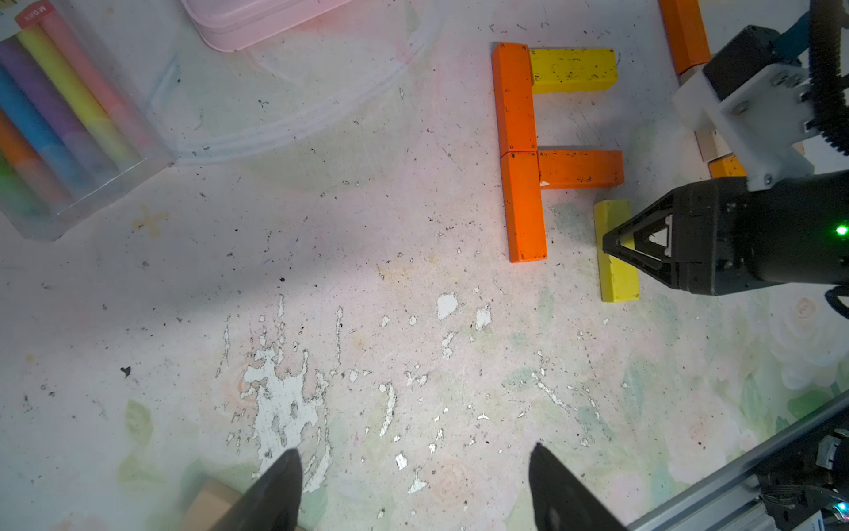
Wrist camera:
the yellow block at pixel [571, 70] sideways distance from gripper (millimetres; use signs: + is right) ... 142
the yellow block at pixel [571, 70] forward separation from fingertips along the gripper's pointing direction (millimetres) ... 259
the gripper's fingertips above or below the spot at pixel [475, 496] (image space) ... above
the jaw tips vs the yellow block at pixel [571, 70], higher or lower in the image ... lower
